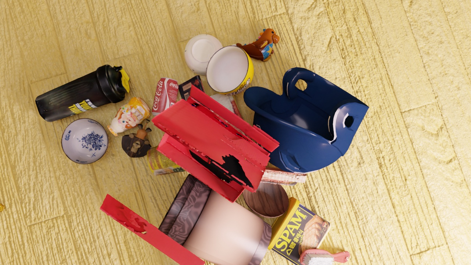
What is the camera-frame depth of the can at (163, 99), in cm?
85.0
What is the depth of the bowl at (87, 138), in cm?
84.4
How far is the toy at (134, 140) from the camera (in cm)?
83.5
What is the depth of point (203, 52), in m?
0.83
